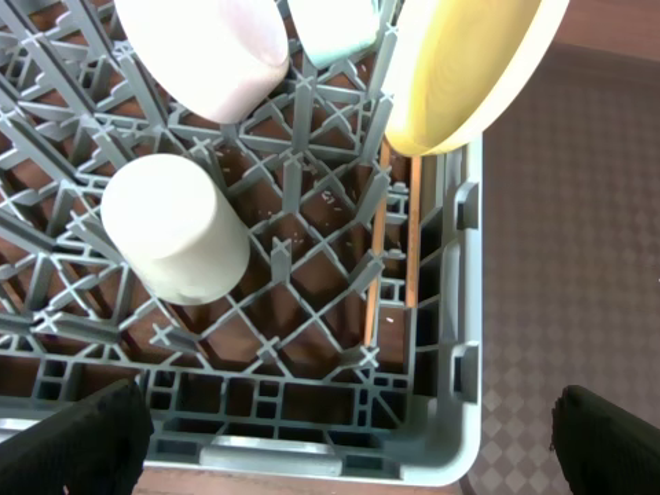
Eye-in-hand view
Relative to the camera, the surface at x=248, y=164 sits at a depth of 0.347 m.
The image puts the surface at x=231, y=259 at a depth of 0.274 m.
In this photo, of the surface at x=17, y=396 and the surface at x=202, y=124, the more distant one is the surface at x=202, y=124.
